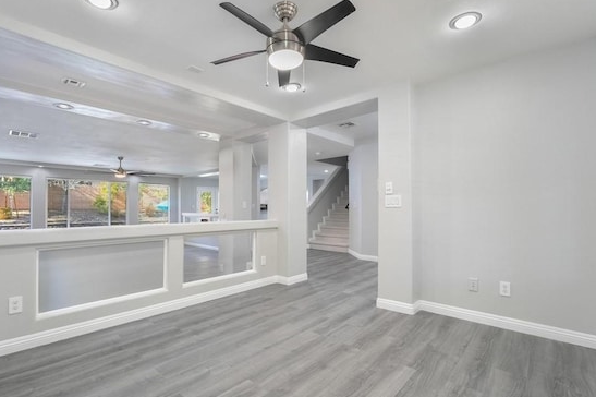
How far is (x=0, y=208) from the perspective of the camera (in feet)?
28.2

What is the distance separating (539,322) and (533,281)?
0.36 meters

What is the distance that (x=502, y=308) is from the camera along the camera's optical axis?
9.74ft

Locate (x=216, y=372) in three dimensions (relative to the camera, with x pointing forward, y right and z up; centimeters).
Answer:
(204, -58, -122)

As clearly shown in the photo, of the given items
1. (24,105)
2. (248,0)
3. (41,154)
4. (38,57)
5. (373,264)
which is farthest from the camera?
(41,154)

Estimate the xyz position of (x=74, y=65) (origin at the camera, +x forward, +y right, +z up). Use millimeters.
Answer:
(2651, -2082, 1230)

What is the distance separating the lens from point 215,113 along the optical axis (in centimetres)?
420

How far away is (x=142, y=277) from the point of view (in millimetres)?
3174

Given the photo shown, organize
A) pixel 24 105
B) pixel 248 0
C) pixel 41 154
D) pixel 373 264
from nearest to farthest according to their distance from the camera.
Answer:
pixel 248 0, pixel 24 105, pixel 373 264, pixel 41 154

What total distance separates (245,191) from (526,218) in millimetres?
4390

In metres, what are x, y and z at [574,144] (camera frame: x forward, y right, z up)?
(2.67, 2.38, 0.46)

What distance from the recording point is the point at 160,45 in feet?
8.27

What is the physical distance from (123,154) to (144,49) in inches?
231

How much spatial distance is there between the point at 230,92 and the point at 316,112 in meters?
1.22

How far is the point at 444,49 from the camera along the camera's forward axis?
2.73 m

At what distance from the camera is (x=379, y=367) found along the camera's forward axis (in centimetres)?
218

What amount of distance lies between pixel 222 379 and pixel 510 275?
2.77 metres

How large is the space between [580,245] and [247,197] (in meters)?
4.76

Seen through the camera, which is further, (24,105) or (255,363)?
(24,105)

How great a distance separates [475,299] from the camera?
3120mm

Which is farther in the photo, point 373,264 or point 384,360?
point 373,264

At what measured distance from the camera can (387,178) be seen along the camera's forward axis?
3456 millimetres
